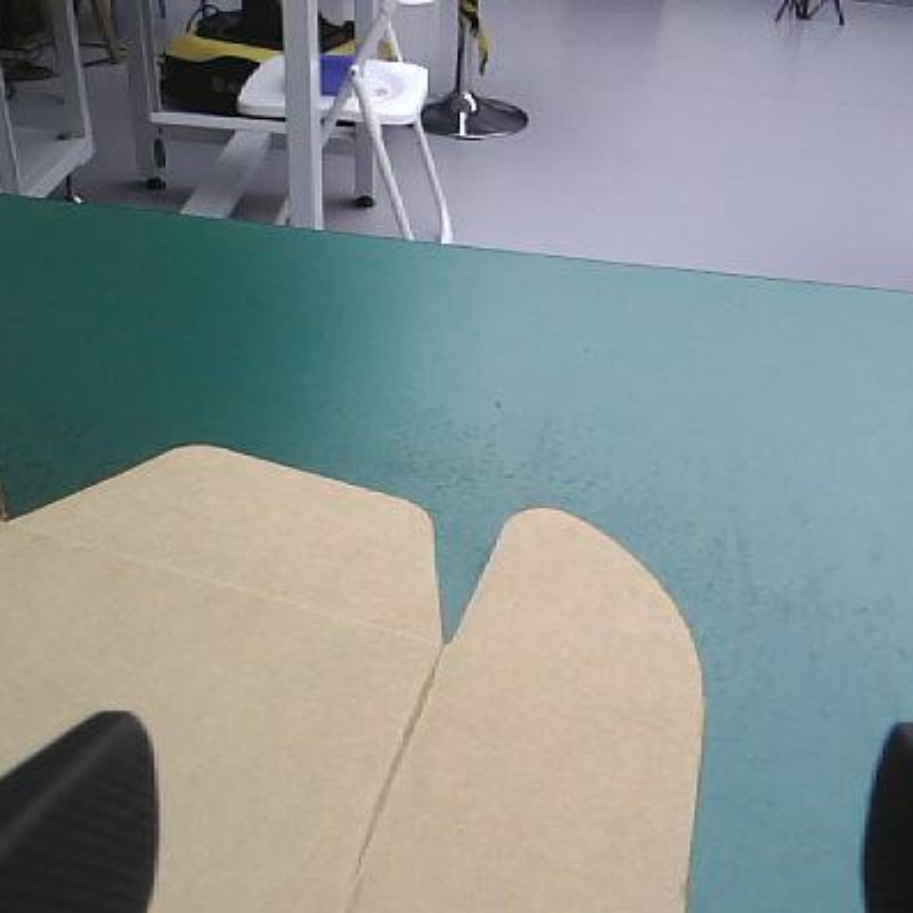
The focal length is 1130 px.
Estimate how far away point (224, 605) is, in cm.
44.6
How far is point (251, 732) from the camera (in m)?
0.39
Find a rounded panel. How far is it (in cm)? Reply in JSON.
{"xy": [527, 780], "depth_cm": 38.4}
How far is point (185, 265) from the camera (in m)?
0.71
